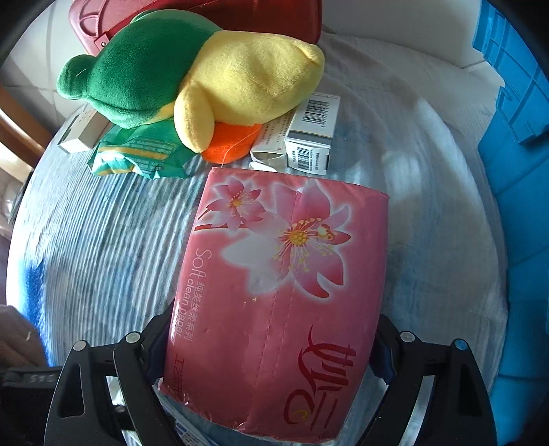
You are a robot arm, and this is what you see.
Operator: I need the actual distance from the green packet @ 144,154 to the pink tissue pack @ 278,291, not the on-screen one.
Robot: 5.9 inches
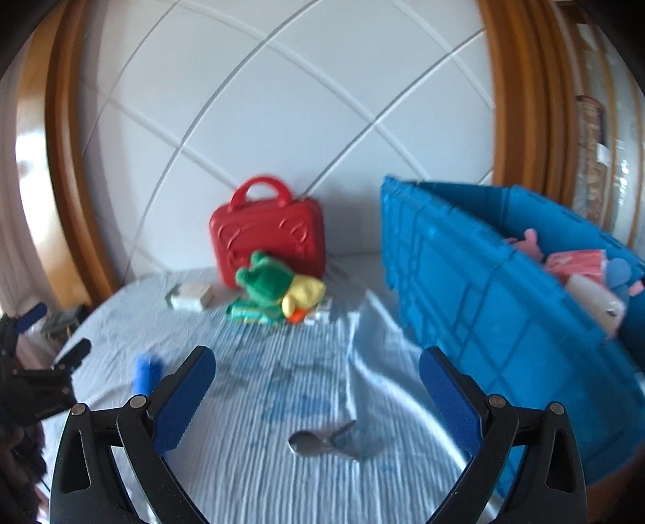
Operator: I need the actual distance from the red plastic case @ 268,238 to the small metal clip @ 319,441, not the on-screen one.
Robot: 18.0 inches
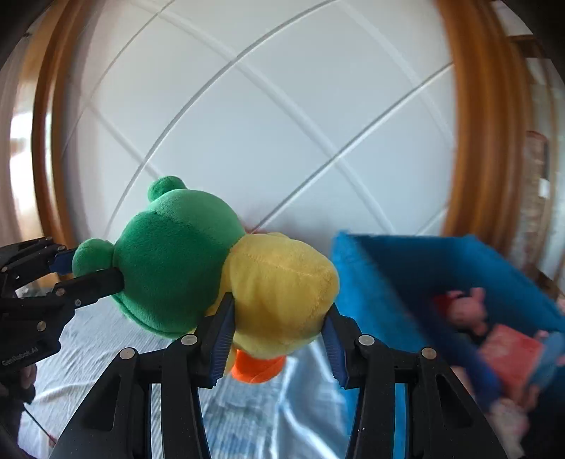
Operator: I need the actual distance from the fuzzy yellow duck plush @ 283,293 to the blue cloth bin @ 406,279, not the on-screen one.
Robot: 18.6 inches
